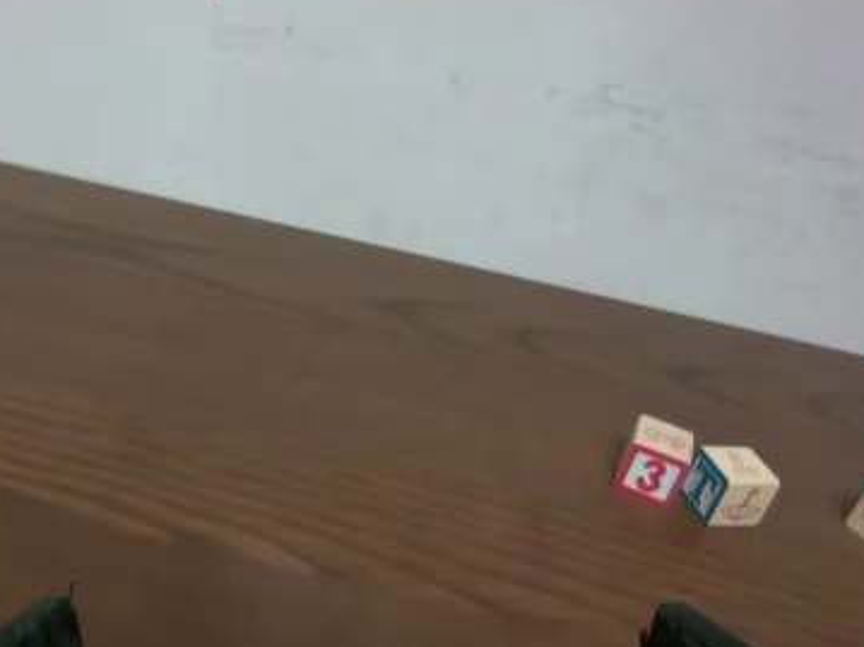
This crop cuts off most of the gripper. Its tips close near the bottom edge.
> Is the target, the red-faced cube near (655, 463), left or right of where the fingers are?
right
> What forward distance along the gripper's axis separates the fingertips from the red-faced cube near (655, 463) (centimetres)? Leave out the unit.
26.0
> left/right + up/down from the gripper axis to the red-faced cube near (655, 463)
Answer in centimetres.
right: 14.6, then down: 14.5
